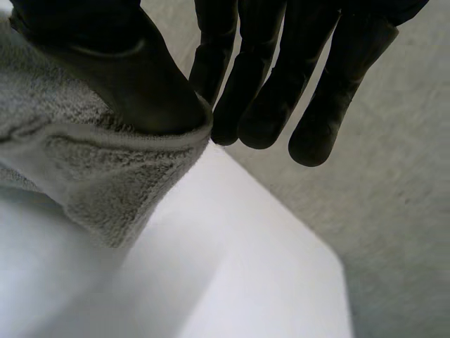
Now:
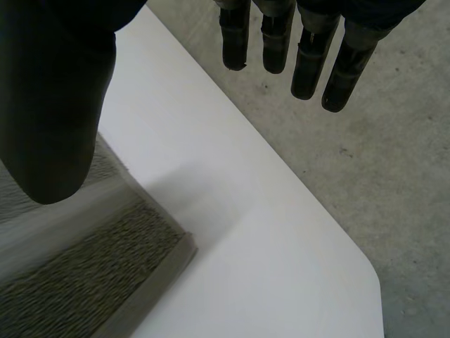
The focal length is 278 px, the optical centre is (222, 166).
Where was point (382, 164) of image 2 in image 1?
[330, 171]
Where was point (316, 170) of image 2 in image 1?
[281, 182]
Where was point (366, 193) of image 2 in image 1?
[322, 195]
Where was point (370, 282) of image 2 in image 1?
[334, 266]
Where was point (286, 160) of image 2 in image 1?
[256, 177]
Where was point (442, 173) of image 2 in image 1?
[373, 173]
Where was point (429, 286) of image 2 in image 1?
[380, 264]
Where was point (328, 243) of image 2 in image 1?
[297, 238]
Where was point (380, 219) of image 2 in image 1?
[335, 215]
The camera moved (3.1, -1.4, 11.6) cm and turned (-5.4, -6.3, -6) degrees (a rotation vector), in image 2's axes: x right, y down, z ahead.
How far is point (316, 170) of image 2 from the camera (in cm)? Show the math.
Same point in image 1: (281, 182)
Lens distortion: small
Corrected for the turn = (281, 182) rotated by (5.4, 6.3, 6) degrees = (313, 164)
Disparity in y = 164 - 170 = -6 px, too small to triangulate
Depth ≈ 58.2 cm
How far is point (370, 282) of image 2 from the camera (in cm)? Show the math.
Same point in image 1: (334, 266)
Lens distortion: small
Corrected for the turn = (334, 266) rotated by (5.4, 6.3, 6) degrees = (357, 254)
Disparity in y = 254 - 282 = -28 px
Pixels from centre = 254 - 166 = 88 px
Depth = (focal length × move down - pixels from centre × move ahead) / disparity = (278 × (-1.4) - 88 × 11.6) / (-28) = (-389.2 - 1020.8) / (-28) = -1410 / (-28) = 50.4 cm
